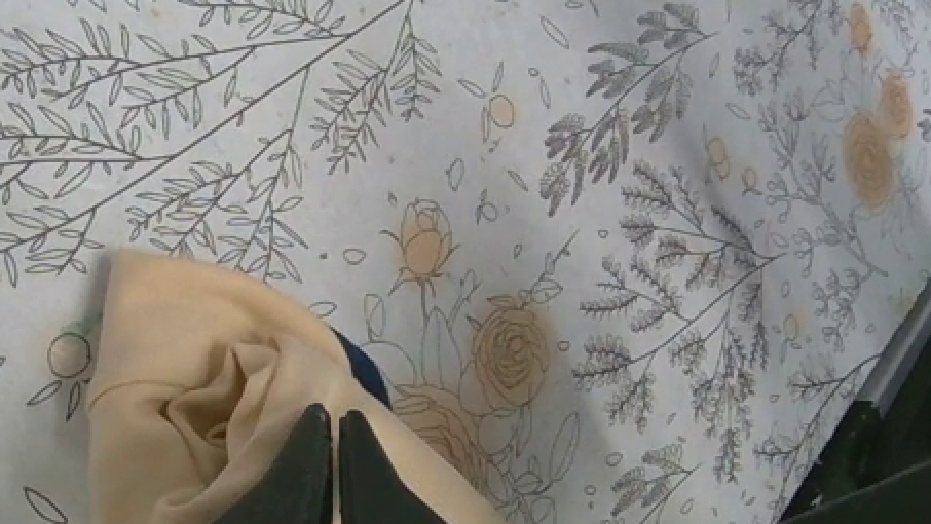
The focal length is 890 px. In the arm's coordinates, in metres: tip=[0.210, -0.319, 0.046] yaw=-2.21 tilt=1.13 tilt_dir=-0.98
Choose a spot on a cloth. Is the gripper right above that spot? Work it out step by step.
Cloth: at (222, 356)
Going straight down, the gripper lands at: (228, 428)
Gap right in the picture ≈ -0.013 m
Gap up in the picture ≈ 0.012 m
Picture right, in the arm's axes = (cos(yaw), sin(yaw)) = (cos(-2.21), sin(-2.21)) = (-0.597, -0.803)
Picture up, in the arm's axes = (-sin(yaw), cos(yaw)) = (0.803, -0.597)
Move = gap right · picture right + gap up · picture up = -0.013 · (-0.597, -0.803) + 0.012 · (0.803, -0.597) = (0.017, 0.003) m
New position = tip + move = (0.210, -0.319) + (0.017, 0.003) = (0.227, -0.316) m
Distance to move = √(0.017² + 0.003²) = 0.017 m
Lined up (within 0.02 m)? 0.017 < 0.02, so yes
